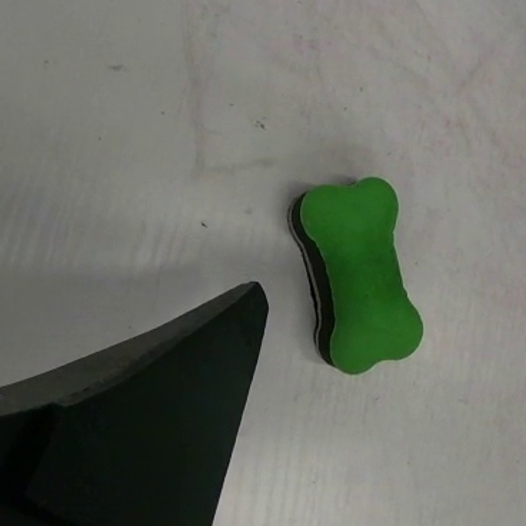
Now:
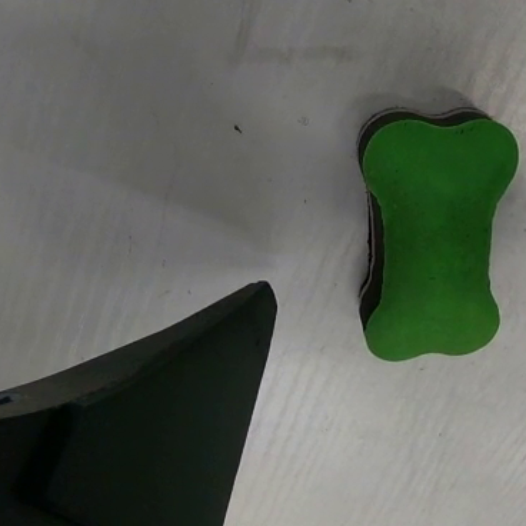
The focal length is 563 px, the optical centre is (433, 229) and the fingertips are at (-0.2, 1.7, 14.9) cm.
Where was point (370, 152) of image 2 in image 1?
[304, 210]
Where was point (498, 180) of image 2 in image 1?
[389, 215]
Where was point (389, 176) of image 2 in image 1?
[319, 224]
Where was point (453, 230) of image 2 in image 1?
[370, 254]
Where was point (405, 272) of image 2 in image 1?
[347, 293]
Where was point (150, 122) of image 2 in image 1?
[141, 228]
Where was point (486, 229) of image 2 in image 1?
[392, 250]
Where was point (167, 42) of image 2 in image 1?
[149, 171]
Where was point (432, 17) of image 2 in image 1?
[317, 131]
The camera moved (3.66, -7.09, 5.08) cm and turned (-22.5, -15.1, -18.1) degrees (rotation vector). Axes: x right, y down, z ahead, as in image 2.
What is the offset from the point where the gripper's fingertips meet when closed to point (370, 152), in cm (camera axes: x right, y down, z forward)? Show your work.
Same point in image 1: (304, 210)
Lens distortion: small
With the camera's turn undone = (304, 210) rotated by (22.5, 15.1, 18.1) degrees = (499, -41)
Disparity in y = -41 - 152 = -193 px
Pixels from centre = -41 - 229 = -270 px
Depth = (focal length · move down - pixels from centre · move ahead) / disparity = (563 · (-7.09) - (-270) · 5.08) / (-193) = (-3991.67 - (-1371.6)) / (-193) = -2620.07 / (-193) = 13.6 cm
Right of the camera = (x - centre x) · depth / focal length = (370 - 433) · 13.6 / 563 = -1.5 cm
Down from the camera = (y - centre y) · depth / focal length = (152 - 229) · 13.6 / 563 = -1.9 cm
Offset = (right, down, depth) - fingertips = (-1.5, -1.9, 13.6) - (-0.2, 1.7, 14.9) = (-1.3, -3.6, -1.3) cm
Between the fingers? no
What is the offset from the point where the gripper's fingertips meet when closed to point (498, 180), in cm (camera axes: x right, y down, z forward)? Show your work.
Same point in image 1: (389, 215)
Lens distortion: small
With the camera's turn undone = (389, 215) rotated by (22.5, 15.1, 18.1) degrees = (587, -10)
Disparity in y = -10 - 180 = -190 px
Pixels from centre = -10 - 229 = -239 px
Depth = (focal length · move down - pixels from centre · move ahead) / disparity = (563 · (-7.09) - (-239) · 5.08) / (-190) = (-3991.67 - (-1214.12)) / (-190) = -2777.55 / (-190) = 14.6 cm
Right of the camera = (x - centre x) · depth / focal length = (498 - 433) · 14.6 / 563 = 1.7 cm
Down from the camera = (y - centre y) · depth / focal length = (180 - 229) · 14.6 / 563 = -1.3 cm
Offset = (right, down, depth) - fingertips = (1.7, -1.3, 14.6) - (-0.2, 1.7, 14.9) = (1.9, -3.0, -0.3) cm
Between the fingers? no
